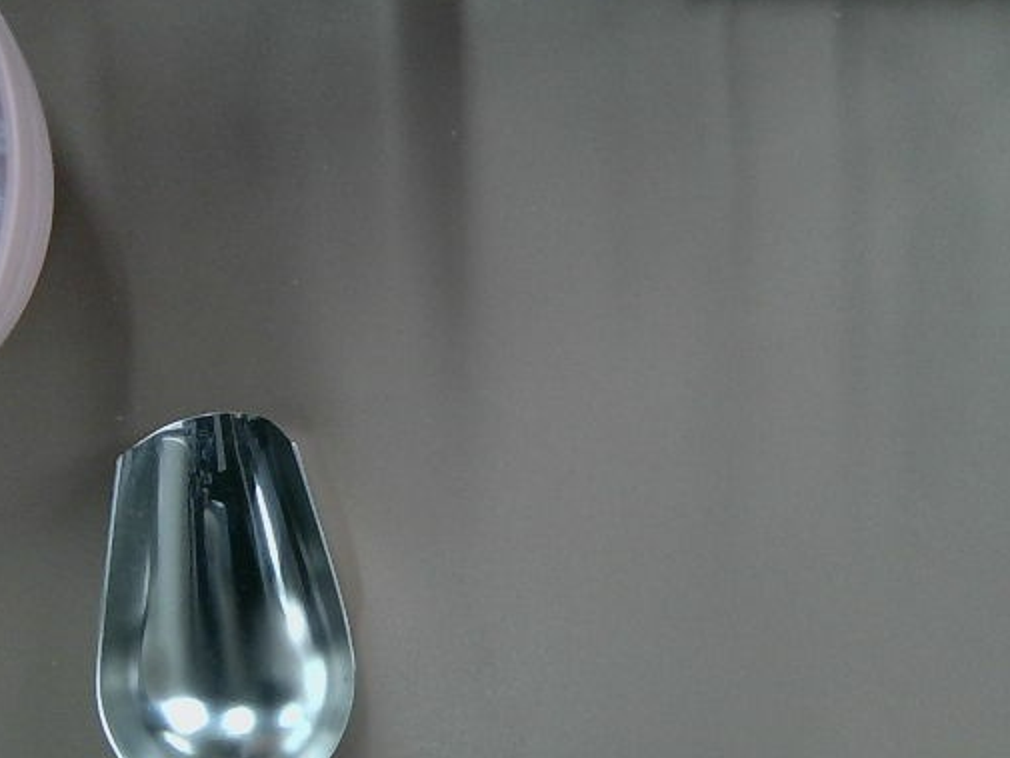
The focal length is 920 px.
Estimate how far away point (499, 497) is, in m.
0.37
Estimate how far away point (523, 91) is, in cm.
35.2
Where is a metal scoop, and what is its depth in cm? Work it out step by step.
Pixel: (225, 641)
Opposite edges: (99, 682), (353, 682)
Apparent size = 353 - 99 = 254 px
True size ≈ 9.6 cm
Distance from the camera = focal length × true size / apparent size = 920 × 9.6 / 254 = 34.8 cm
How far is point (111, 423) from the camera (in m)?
0.37
